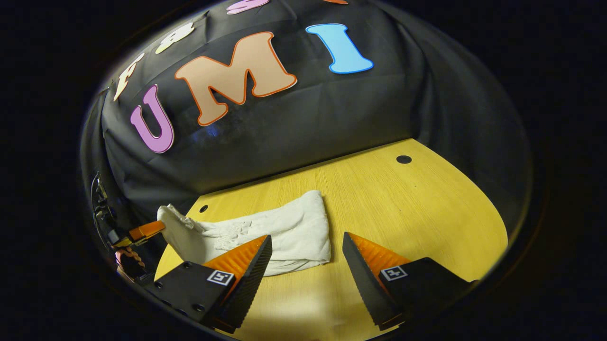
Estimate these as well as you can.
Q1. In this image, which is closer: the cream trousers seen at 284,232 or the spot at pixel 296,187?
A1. cream trousers seen at 284,232

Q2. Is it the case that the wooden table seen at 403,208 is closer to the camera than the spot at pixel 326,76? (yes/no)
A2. yes

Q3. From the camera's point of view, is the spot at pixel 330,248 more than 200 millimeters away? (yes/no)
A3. yes

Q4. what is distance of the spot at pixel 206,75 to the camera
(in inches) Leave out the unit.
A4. 12.8

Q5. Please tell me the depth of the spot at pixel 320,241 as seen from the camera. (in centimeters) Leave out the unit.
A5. 27.4

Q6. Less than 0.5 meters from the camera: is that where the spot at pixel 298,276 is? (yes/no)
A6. yes

